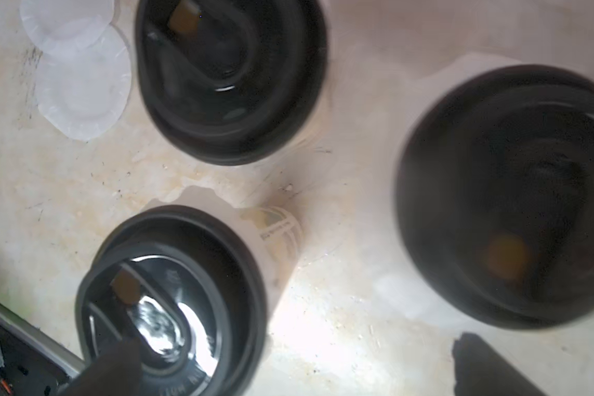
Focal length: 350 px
Q: Is the black lid at (232,30) located on the left relative to the gripper in this image?
A: yes
Q: How far into the scene is the black lid at (232,30), counting from the camera? I need it in millimeters.
A: approximately 141 millimeters
